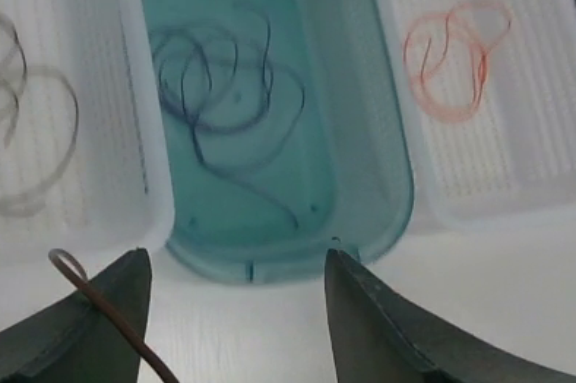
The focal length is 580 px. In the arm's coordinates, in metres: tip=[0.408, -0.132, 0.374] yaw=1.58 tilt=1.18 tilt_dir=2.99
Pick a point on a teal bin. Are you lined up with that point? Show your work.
Teal bin: pixel (285, 133)
Spot straight below the gripper: (87, 319)
Gap right in the picture ≈ 0.184 m
Gap up in the picture ≈ 0.186 m
Picture right, in the arm's axes = (cos(yaw), sin(yaw)) = (cos(1.58), sin(1.58)) = (-0.009, 1.000)
Picture up, in the arm's axes = (-sin(yaw), cos(yaw)) = (-1.000, -0.009)
Move = gap right × picture right + gap up × picture up = 0.184 × (-0.009, 1.000) + 0.186 × (-1.000, -0.009) = (-0.188, 0.182) m
Goal = tip + move = (0.408, -0.132) + (-0.188, 0.182) = (0.220, 0.050) m
Distance to move = √((-0.188)² + 0.182²) = 0.262 m
Lined up (within 0.02 m)? 0.262 ≥ 0.02, so no
